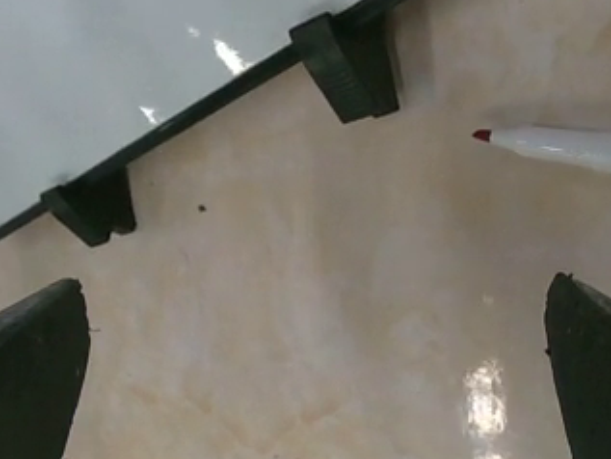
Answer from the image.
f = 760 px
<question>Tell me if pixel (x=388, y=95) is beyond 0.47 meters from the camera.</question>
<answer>no</answer>
